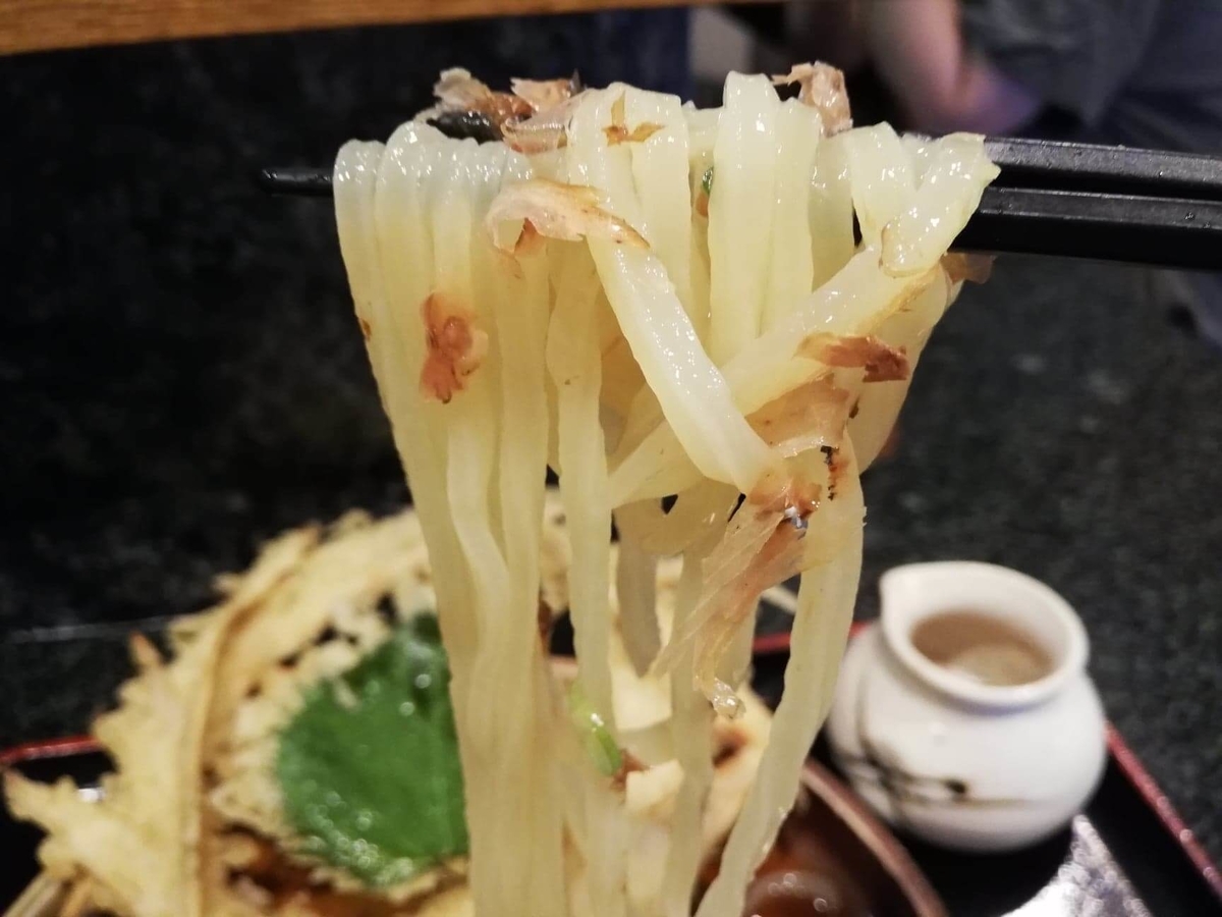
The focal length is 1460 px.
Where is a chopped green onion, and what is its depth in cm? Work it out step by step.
Position in the image: (594, 733)
Edge pixels: (570, 687), (615, 774)
Apparent size = sqrt((615 - 570)^2 + (774 - 687)^2) = 98 px
Physical size ≈ 2.1 cm
Depth = focal length * physical size / apparent size = 1460 * 2.1 / 98 = 31.3 cm
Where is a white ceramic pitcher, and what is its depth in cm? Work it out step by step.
Position in the image: (964, 720)
Edge pixels: (896, 569), (1031, 843)
Apparent size = sqrt((1031 - 896)^2 + (843 - 569)^2) = 305 px
Physical size ≈ 8.1 cm
Depth = focal length * physical size / apparent size = 1460 * 8.1 / 305 = 38.8 cm
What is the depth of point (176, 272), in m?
0.50
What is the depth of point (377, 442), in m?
0.55
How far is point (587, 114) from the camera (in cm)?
27.6
